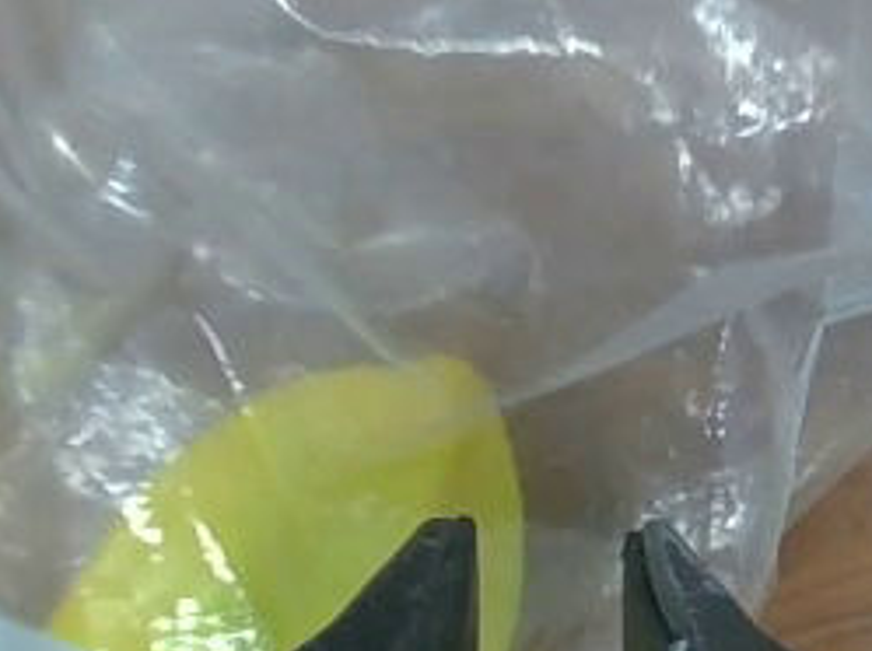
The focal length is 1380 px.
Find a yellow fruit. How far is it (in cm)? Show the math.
Location: (260, 533)
Endpoints: (67, 596), (520, 525)
Size in pixels = √((520 − 67)² + (596 − 525)²) = 459 px
True size ≈ 6.2 cm
Distance from the camera = focal length × true size / size in pixels = 1380 × 6.2 / 459 = 18.6 cm
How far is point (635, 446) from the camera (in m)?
0.208
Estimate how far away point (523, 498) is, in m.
0.209
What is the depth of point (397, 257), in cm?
20.8
